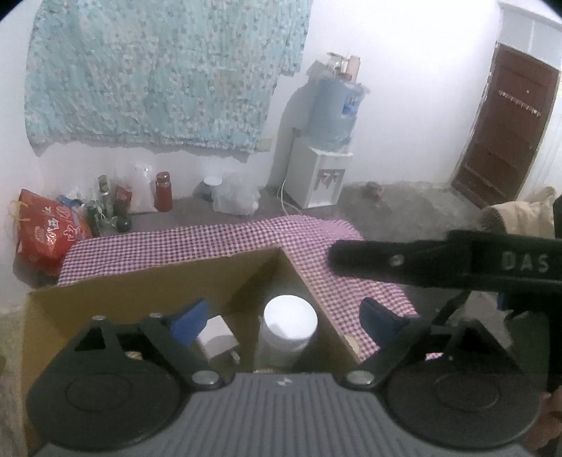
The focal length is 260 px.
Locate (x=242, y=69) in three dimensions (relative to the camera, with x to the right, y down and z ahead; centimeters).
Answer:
(-19.1, -81.5, 105.8)

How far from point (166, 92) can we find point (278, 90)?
22.41 inches

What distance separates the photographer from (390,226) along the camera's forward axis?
1.59 metres

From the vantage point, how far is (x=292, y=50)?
108.5 centimetres

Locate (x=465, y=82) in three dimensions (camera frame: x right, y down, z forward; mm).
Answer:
(1669, -1439, 1631)

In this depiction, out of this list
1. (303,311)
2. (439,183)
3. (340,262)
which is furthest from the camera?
(439,183)

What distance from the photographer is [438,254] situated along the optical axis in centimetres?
8.9

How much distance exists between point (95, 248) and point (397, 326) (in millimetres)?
494

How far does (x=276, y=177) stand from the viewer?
157.3cm

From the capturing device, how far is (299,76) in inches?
47.25

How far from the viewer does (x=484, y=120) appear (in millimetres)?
1957

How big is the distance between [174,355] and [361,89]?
140.5cm

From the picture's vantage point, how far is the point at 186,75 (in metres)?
0.96

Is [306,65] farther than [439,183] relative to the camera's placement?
No

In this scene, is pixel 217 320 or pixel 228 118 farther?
pixel 228 118

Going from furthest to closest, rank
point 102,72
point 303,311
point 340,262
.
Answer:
point 102,72
point 303,311
point 340,262

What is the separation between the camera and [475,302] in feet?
1.93

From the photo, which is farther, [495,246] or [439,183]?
[439,183]

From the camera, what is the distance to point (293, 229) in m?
0.52

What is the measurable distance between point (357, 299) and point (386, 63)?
62.59 inches

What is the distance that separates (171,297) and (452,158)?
2879 mm

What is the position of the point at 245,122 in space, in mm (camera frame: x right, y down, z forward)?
(-192, -602, 1246)

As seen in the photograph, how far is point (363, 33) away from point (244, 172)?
3.638ft
